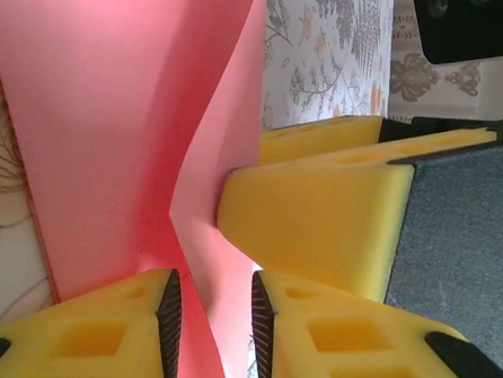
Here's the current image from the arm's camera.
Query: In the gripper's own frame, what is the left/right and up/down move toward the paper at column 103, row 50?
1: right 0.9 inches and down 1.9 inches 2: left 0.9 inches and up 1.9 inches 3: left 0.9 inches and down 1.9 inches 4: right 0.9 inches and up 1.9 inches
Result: 2
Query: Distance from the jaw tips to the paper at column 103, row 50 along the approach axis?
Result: 0.6 inches
